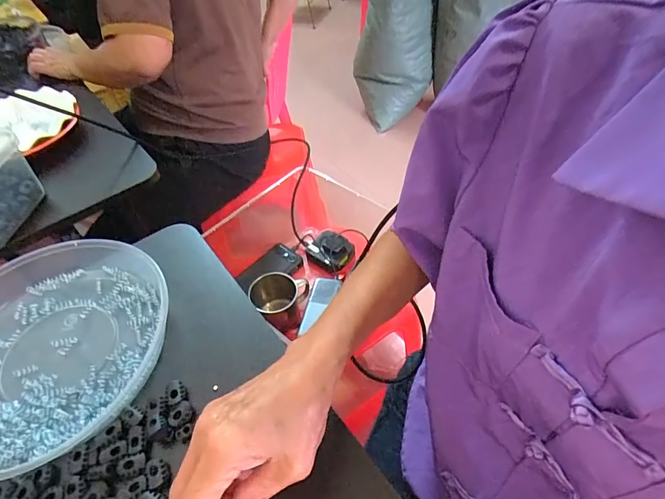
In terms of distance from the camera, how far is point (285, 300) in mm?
746

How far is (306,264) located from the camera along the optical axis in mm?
795

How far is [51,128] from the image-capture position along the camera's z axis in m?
0.638

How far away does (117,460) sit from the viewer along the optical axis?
0.313 m

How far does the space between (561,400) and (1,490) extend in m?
0.405

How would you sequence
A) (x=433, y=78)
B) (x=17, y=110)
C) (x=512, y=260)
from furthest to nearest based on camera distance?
(x=433, y=78), (x=17, y=110), (x=512, y=260)

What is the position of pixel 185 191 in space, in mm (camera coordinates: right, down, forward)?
(-334, -132, 893)

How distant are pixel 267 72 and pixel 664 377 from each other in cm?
121.5

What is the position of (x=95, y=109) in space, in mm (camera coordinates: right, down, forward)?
(-401, -236, 661)

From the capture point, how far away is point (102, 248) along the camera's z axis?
0.440 m

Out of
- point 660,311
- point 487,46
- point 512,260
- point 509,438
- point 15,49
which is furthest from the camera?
point 15,49

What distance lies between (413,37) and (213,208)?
4.478 ft

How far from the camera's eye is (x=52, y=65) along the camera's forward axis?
77.2 centimetres

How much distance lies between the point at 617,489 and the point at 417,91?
6.343 feet

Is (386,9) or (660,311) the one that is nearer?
(660,311)

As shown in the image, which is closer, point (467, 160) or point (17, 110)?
point (467, 160)

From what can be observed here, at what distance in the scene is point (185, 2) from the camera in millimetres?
768

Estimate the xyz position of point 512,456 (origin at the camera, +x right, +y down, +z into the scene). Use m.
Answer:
(0.153, 0.177, 0.334)

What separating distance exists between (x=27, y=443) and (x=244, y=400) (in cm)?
22.6

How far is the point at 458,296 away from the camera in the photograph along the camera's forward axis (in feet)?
1.033

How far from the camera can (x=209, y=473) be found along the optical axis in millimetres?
214

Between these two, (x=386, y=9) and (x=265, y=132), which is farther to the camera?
(x=386, y=9)

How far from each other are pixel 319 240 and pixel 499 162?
56.5cm
